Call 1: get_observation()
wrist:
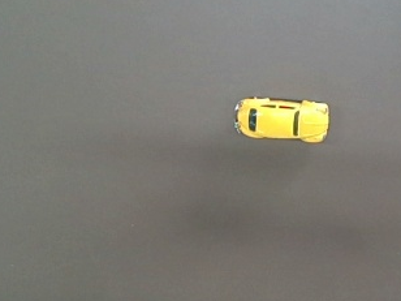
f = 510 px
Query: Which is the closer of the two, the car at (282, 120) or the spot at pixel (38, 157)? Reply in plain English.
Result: That would be the car at (282, 120).
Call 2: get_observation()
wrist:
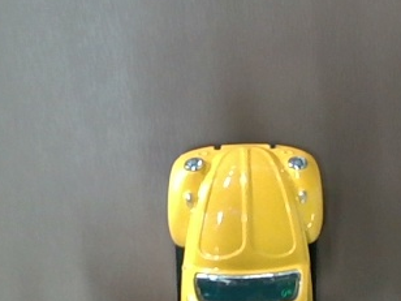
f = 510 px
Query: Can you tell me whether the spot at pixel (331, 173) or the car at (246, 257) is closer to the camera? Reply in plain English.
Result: It's the car at (246, 257).
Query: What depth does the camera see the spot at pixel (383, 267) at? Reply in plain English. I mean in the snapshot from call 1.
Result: Roughly 61.1 cm.
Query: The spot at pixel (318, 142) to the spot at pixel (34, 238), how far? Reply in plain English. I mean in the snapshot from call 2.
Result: Approximately 10.0 cm.
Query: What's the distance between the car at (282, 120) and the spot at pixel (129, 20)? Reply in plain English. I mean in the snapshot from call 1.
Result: About 21.4 cm, straight-line.
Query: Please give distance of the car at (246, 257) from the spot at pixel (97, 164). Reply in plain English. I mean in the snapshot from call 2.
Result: Straight line: 6.2 cm.
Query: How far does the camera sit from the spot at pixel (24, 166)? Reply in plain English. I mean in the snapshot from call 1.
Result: 67.5 cm from the camera.
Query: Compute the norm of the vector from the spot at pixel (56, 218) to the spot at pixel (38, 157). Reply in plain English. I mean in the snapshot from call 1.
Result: The distance is about 8.2 cm.
